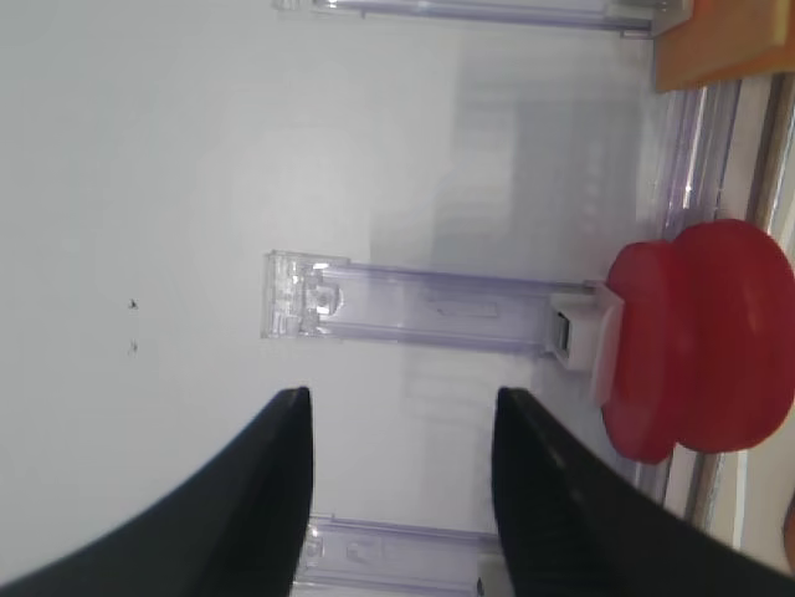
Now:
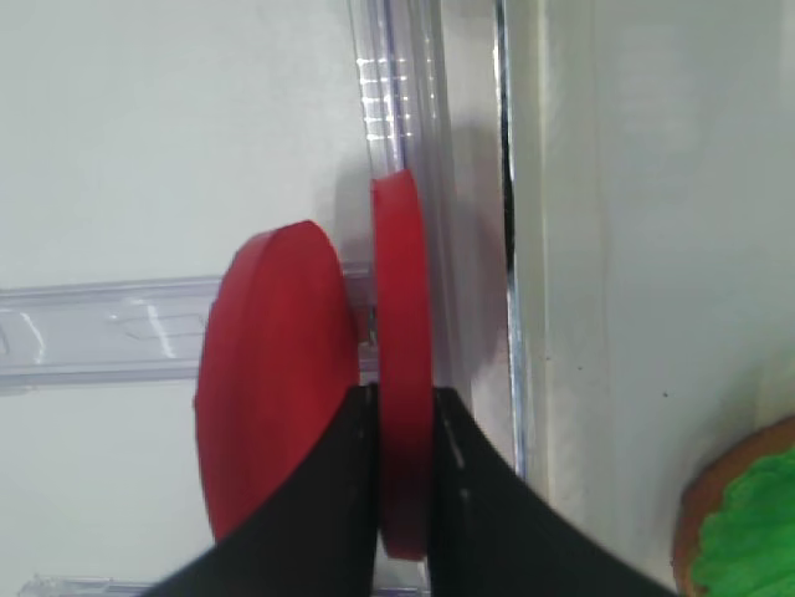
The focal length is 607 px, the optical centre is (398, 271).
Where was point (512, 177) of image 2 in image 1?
hidden
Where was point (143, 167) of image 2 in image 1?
[495, 196]
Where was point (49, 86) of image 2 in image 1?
[450, 134]
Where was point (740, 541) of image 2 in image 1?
out of view
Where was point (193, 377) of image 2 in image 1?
[473, 349]
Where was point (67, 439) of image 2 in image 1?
[354, 386]
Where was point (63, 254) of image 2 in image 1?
[413, 245]
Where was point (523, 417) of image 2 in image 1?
hidden
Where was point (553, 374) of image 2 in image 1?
hidden
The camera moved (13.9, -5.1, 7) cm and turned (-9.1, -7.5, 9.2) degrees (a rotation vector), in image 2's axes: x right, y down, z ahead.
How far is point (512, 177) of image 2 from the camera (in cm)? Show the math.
Same point in image 1: hidden, so can't triangulate
Depth ≈ 16.1 cm
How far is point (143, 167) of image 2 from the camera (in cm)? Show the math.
Same point in image 1: (495, 196)
Lens distortion: small
With the camera's turn undone = (495, 196) rotated by (9.1, 7.5, -9.2) degrees = (561, 69)
Shift in x = 561 − 143 = 418 px
Pixels from centre = 561 − 398 = 163 px
Depth = (focal length × move right − pixels from centre × move ahead) / shift = (607 × 13.9 − 163 × 7) / 418 = (8437.3 − 1141) / 418 = 7296.3 / 418 = 17.5 cm
